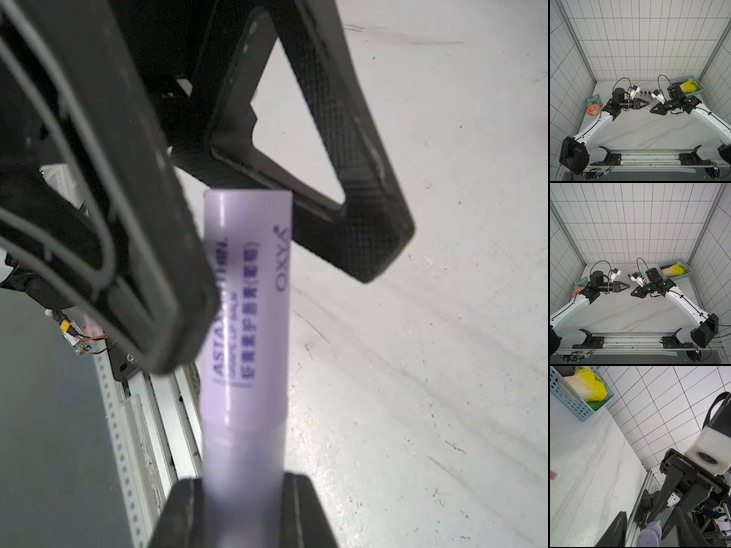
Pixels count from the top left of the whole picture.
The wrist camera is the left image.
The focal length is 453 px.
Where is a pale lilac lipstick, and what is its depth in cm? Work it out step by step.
Location: (245, 329)
Opposite edges: (199, 414), (287, 416)
Apparent size = sqrt((287 - 199)**2 + (416 - 414)**2) = 88 px
True size ~ 1.5 cm
Distance = focal length * true size / apparent size = 453 * 1.5 / 88 = 7.7 cm
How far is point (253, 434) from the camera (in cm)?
7.8
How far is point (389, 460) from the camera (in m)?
0.324
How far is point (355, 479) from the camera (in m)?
0.332
